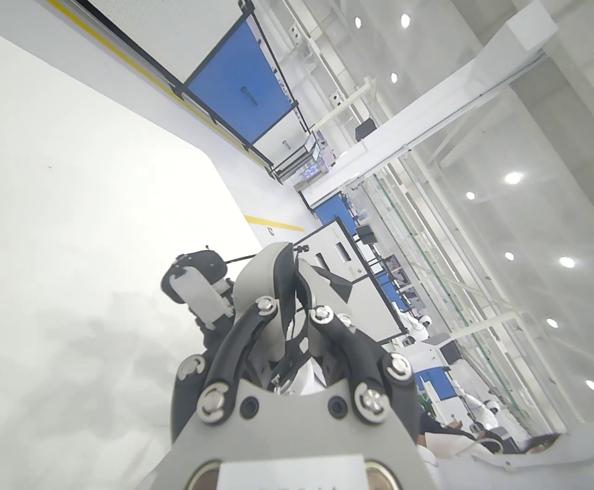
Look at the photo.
1. Give the depth of the point at 166,43 relative to the camera. I need it in m.
The depth is 1.65 m.
2. Tell me how far into the scene the point at 489,338 sits, measured from the camera. I need it in m.
I'd say 4.01 m.
3. please estimate depth for the point at 481,367
I need it in m.
The point at 481,367 sits about 4.15 m away.
